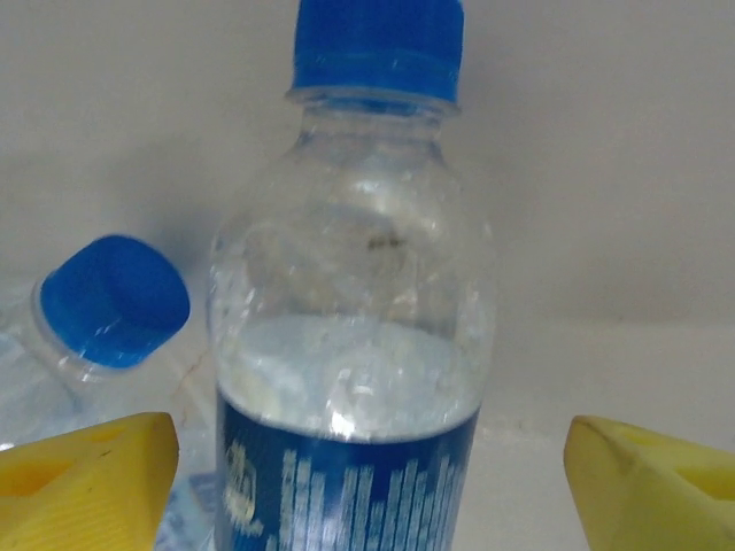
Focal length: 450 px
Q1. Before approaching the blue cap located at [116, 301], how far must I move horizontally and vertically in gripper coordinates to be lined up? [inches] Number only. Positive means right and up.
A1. [-2.3, 0.8]

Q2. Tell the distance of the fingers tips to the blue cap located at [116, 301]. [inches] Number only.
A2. 2.5

